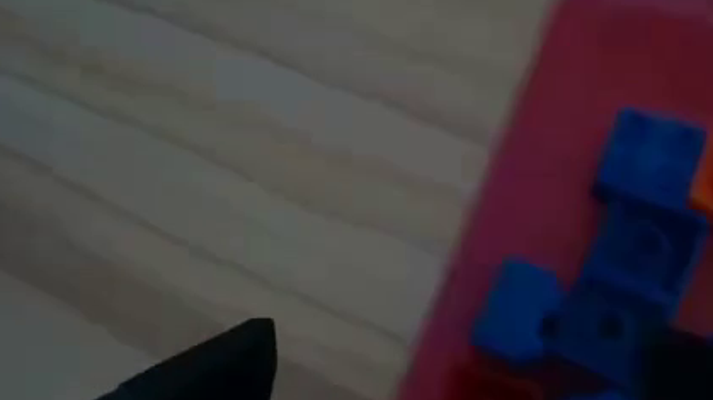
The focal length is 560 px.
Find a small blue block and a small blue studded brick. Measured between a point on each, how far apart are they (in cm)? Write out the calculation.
Small blue block: at (526, 293), depth ≈ 18.7 cm
Small blue studded brick: at (650, 242), depth ≈ 19.6 cm
Gap in the image plane ≈ 4.9 cm
Depth gap = 19.6 − 18.7 = 0.9 cm
Distance = √(gap in the image plane² + depth gap²) = √(4.9² + 0.9²) = 5.0 cm
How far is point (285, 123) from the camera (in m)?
0.254
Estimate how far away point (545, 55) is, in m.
0.241
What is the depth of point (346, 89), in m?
0.253
